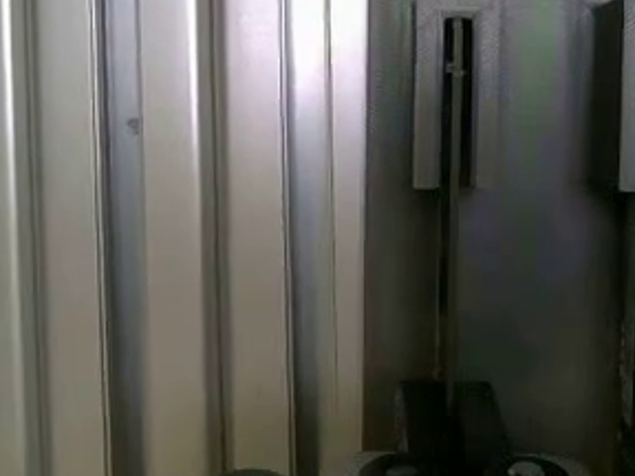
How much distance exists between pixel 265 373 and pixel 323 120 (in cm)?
5.5

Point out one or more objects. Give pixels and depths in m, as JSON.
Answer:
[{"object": "ram", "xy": [448, 269], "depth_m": 0.175}, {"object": "grey holder plate", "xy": [554, 336], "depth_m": 0.177}]

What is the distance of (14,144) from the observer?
188mm

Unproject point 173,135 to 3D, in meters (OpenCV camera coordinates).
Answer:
(-0.030, -0.022, 0.185)

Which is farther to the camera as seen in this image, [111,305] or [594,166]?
[111,305]

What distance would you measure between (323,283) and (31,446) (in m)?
0.072

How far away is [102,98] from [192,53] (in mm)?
22

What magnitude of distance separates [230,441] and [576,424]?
0.073 metres

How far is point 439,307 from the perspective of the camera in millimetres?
178

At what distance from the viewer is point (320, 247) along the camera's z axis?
18.7 centimetres

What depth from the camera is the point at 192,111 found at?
18.4cm

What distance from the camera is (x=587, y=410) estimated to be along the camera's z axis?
0.178 m

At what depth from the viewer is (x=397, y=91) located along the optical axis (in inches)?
6.82

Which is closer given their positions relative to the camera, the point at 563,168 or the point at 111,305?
the point at 563,168

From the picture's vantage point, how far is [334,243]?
0.186m

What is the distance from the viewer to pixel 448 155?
0.159m

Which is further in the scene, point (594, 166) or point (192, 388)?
point (192, 388)

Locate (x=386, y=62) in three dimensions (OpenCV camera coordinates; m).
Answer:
(0.014, -0.035, 0.173)
